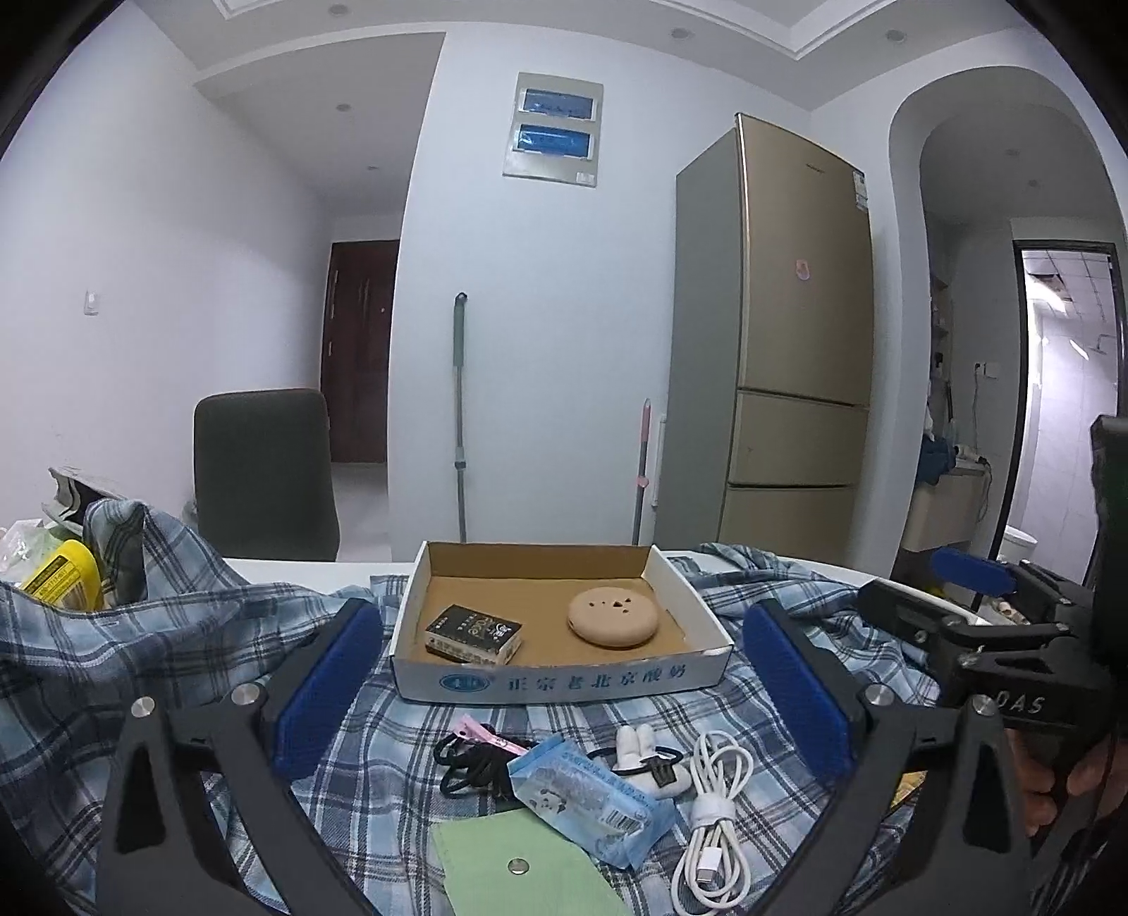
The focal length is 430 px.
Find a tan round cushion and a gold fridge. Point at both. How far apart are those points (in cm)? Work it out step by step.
Tan round cushion: at (614, 617), depth ≈ 36.0 cm
Gold fridge: at (790, 338), depth ≈ 99.8 cm
Difference in the image plane ≈ 74.2 cm
Depth difference = 99.8 − 36.0 = 63.8 cm
Total distance = √(difference in the image plane² + depth difference²) = √(74.2² + 63.8²) = 97.9 cm
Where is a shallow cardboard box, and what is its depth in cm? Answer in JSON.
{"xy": [558, 681], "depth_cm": 26.2}
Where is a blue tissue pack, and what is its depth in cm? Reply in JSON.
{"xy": [589, 793], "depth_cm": 16.0}
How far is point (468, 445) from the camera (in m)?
1.418
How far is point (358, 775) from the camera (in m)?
0.183
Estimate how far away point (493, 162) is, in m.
1.194
